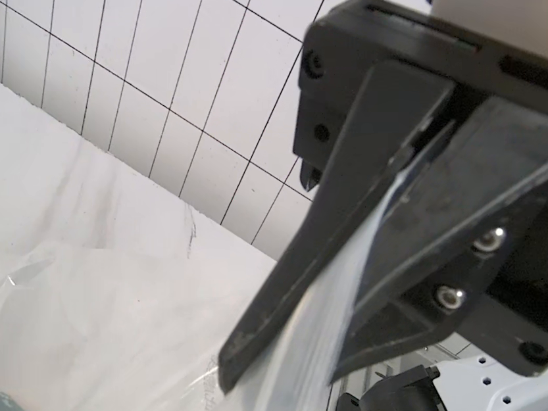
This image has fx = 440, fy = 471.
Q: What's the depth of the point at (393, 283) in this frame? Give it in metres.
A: Approx. 0.088 metres
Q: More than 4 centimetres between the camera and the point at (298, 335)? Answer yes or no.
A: Yes
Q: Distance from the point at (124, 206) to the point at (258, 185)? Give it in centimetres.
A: Approx. 20.7 centimetres
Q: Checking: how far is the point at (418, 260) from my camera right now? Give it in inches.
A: Approx. 3.5 inches
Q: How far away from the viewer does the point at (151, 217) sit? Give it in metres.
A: Approx. 0.599 metres
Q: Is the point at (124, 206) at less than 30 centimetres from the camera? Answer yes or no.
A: No
